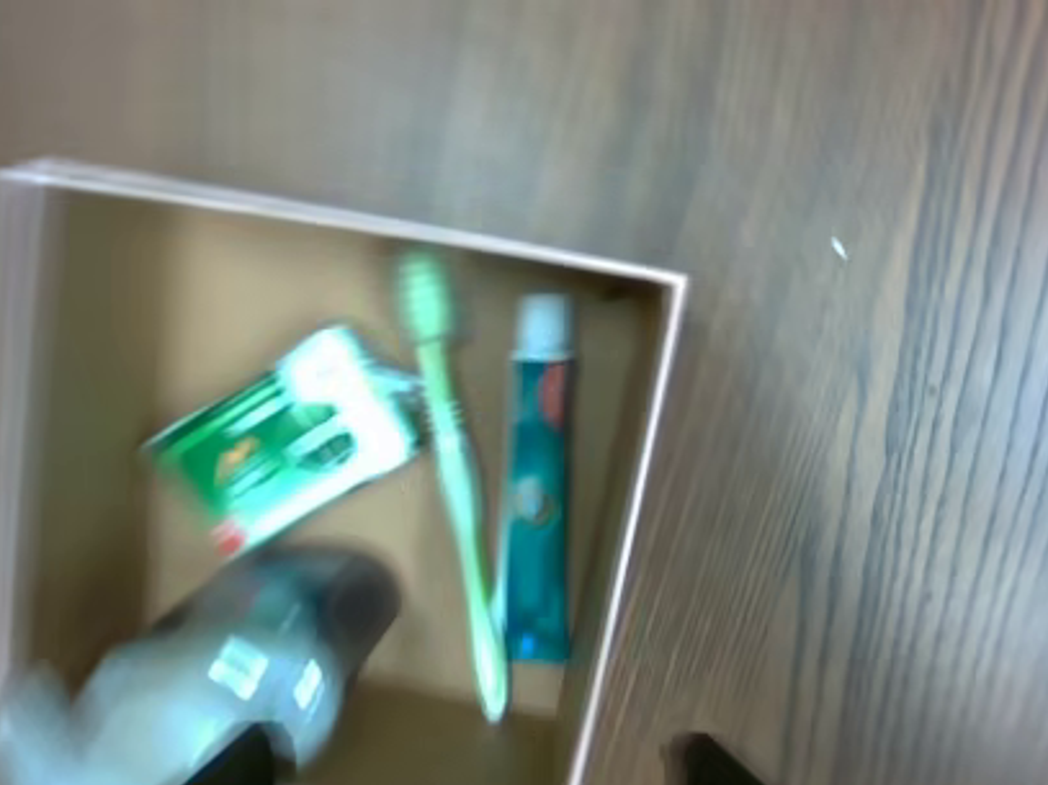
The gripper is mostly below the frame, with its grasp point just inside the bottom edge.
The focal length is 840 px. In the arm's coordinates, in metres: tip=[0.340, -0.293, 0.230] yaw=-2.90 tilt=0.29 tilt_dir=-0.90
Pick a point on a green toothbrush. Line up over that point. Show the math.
Green toothbrush: pixel (426, 304)
Where the gripper would land: (557, 441)
Offset right in the image ≈ -0.051 m
Offset up in the image ≈ 0.049 m
Image right, in the arm's axes = (cos(yaw), sin(yaw)) = (cos(-2.90), sin(-2.90)) = (-0.971, -0.239)
Image up, in the arm's axes = (-sin(yaw), cos(yaw)) = (0.239, -0.971)
Move = offset right * image right + offset up * image up = -0.051 * (-0.971, -0.239) + 0.049 * (0.239, -0.971) = (0.061, -0.035) m
Target = tip + move = (0.340, -0.293) + (0.061, -0.035) = (0.401, -0.328) m
Distance to move = sqrt(0.061^2 + (-0.035)^2) = 0.070 m
Lined up before the move (within 0.02 m)? 0.070 >= 0.02, so no
